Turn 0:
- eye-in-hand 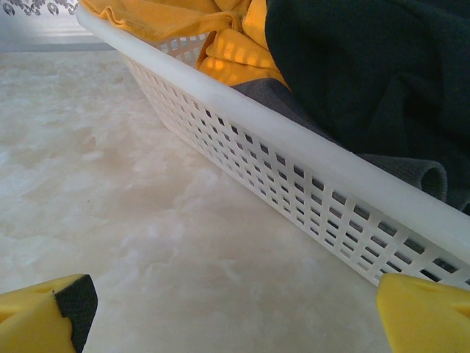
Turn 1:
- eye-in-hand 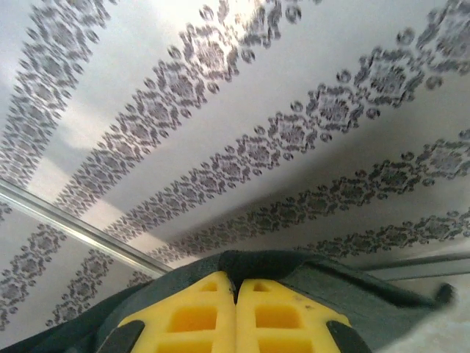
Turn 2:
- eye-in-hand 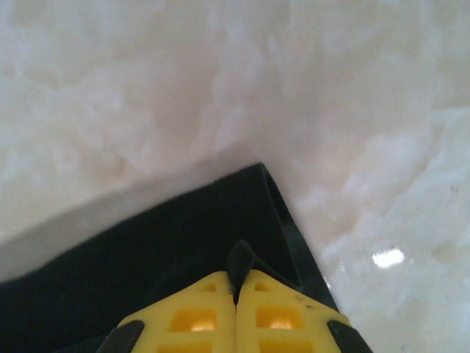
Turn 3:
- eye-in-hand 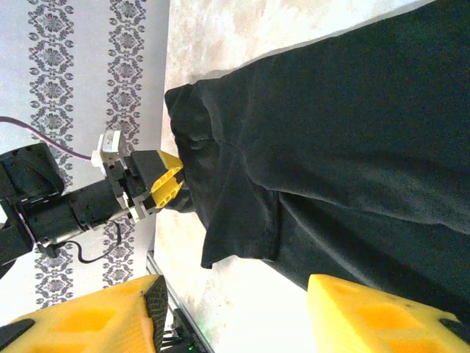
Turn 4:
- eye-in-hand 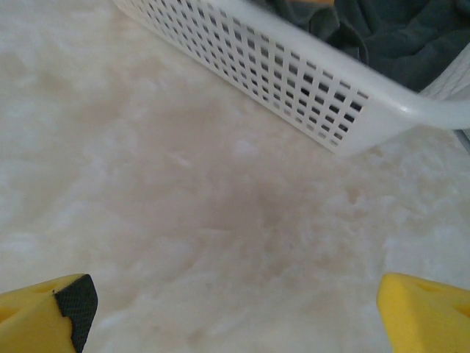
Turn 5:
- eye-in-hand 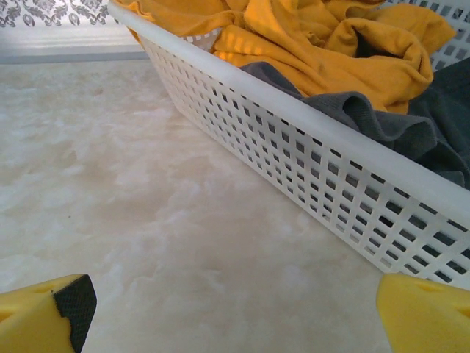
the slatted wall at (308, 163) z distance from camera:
154 mm
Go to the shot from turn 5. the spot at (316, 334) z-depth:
159 mm
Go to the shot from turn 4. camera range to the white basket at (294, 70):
170 mm
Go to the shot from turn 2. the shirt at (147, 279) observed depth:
156 mm
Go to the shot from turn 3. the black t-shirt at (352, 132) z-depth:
221 mm
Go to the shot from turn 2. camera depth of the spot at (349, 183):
139 mm
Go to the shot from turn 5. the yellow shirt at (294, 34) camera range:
199 mm
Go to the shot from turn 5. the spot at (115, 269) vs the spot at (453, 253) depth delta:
74 mm
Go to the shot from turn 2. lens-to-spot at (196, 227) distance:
149 mm
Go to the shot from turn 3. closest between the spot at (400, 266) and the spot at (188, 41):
the spot at (400, 266)
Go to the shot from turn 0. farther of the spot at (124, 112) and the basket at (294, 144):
the spot at (124, 112)
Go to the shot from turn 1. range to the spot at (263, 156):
403 mm
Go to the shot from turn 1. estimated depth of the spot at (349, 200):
430 mm
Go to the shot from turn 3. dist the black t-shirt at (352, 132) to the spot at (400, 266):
101 mm
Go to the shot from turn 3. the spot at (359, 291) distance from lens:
77 mm
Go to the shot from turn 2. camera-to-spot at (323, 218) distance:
143 mm
